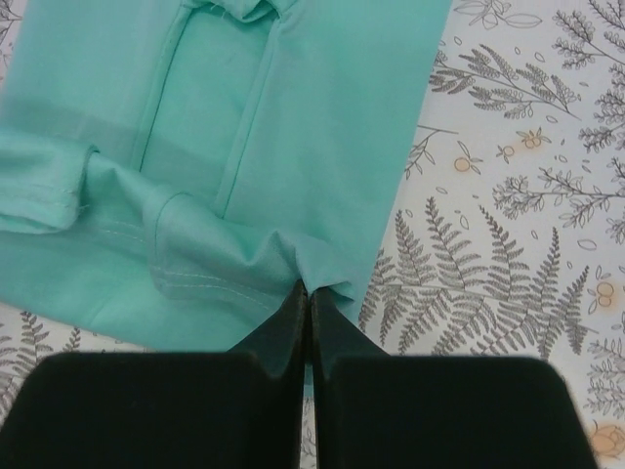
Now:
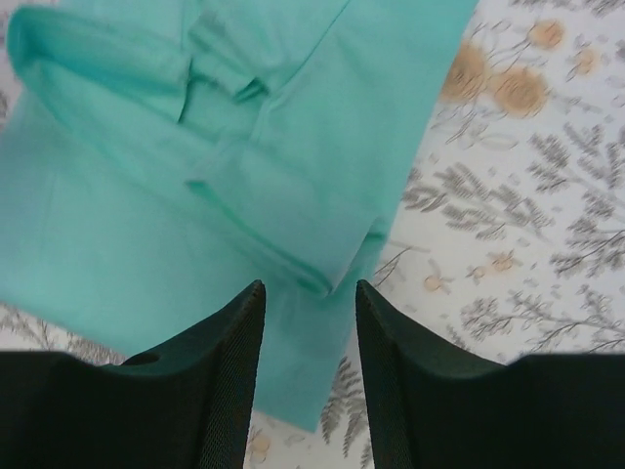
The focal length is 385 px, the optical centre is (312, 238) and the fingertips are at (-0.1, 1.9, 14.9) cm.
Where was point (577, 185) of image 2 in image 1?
[603, 59]
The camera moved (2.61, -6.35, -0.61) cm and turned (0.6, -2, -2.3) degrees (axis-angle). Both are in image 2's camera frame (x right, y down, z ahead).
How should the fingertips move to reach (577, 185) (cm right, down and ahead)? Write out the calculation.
Match in image 1: (603, 59)
Lens distortion: small
Without the rotation = (603, 59) rotated by (-0.6, 2, 2.3) degrees = (630, 71)
Shift in y = 71 - 185 = -114 px
Pixels from centre = 71 - 238 = -167 px
Depth = (focal length × move down - pixels from centre × move ahead) / shift = (385 × (-6.35) - (-167) × (-0.61)) / (-114) = (-2444.75 - 101.87) / (-114) = -2546.62 / (-114) = 22.3 cm
Right of the camera ≈ 15.6 cm
Down from the camera ≈ -3.2 cm
Offset = (right, down, depth) - fingertips = (15.6, -3.2, 22.3) - (-0.1, 1.9, 14.9) = (15.7, -5.1, 7.4) cm
Between the fingers? no
